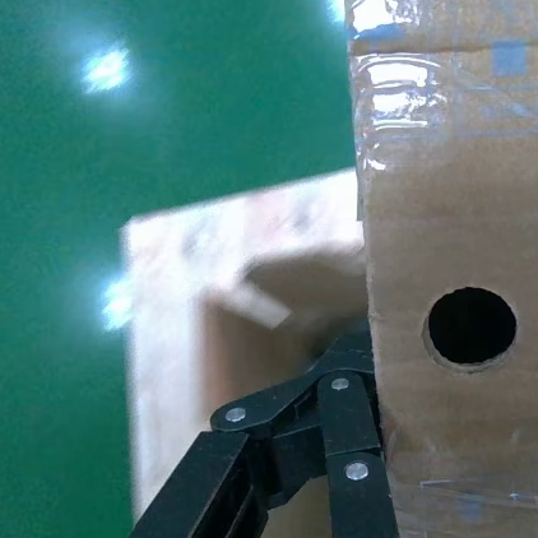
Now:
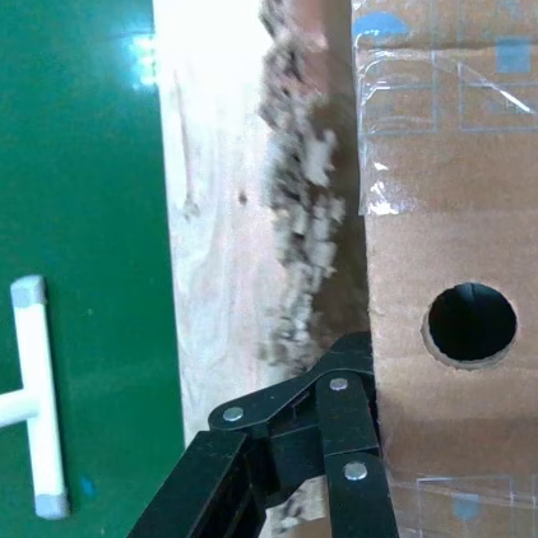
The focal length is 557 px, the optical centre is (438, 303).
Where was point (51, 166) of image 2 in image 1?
[59, 490]
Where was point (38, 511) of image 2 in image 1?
out of view
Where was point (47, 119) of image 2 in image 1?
[59, 458]
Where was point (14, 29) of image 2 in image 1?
[41, 404]
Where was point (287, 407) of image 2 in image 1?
on the gripper
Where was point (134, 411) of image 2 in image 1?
out of view
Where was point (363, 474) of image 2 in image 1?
on the gripper
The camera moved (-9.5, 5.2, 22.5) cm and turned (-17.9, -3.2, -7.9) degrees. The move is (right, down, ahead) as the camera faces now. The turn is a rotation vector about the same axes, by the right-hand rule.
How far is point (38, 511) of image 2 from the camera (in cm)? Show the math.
In image 1: out of view, so can't triangulate
Depth ≈ 44.3 cm
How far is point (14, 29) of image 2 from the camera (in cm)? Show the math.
In image 1: (41, 404)
Lens distortion: too large to triangulate
Depth ≈ 37.6 cm
